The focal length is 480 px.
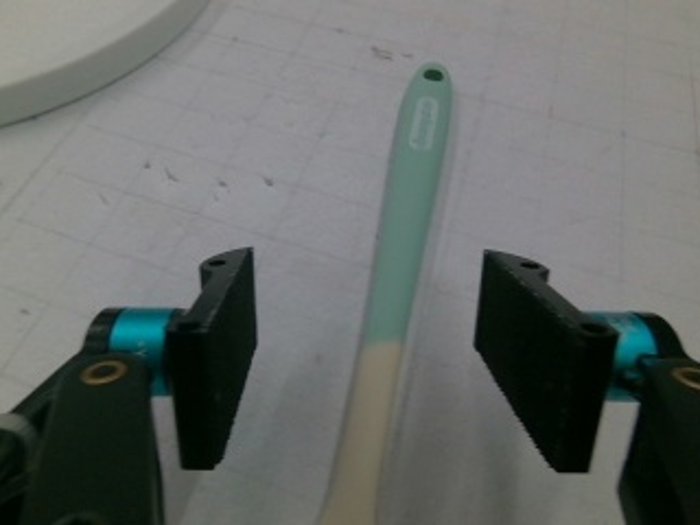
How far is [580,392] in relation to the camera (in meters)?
0.071

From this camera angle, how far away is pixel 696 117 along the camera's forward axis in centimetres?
17.3

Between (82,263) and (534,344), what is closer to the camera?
(534,344)

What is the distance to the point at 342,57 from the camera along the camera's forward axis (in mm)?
177

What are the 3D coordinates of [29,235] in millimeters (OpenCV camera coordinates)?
(-91, -8, 130)

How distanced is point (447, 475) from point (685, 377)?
57 millimetres

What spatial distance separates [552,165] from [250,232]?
99mm

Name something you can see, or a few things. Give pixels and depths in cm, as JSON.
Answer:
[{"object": "spatula", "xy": [394, 296], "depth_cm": 12.6}]

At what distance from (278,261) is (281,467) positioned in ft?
0.174

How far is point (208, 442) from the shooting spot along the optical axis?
2.81 inches

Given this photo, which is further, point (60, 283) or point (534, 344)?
point (60, 283)

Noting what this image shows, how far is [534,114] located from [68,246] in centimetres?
15.5

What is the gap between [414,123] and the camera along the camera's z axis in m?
0.158

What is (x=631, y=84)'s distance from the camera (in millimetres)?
180

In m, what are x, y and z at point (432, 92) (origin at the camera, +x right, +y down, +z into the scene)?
(0.028, -0.058, 0.165)

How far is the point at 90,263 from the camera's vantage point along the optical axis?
0.415 feet

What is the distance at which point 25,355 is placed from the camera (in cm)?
11.2

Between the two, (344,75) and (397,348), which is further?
(344,75)
